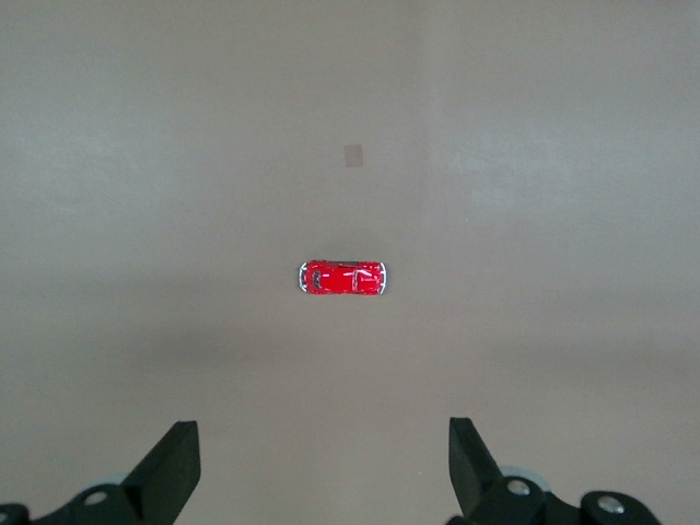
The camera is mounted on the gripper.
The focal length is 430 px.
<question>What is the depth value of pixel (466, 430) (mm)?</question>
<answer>~136 mm</answer>
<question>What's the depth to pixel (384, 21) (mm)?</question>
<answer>~549 mm</answer>
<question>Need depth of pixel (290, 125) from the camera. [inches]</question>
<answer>~22.2 in</answer>
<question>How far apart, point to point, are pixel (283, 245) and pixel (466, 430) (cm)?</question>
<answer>~47.6 cm</answer>
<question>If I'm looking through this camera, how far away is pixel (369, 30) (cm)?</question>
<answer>~55.0 cm</answer>
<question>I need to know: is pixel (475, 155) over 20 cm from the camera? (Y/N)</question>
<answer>Y</answer>
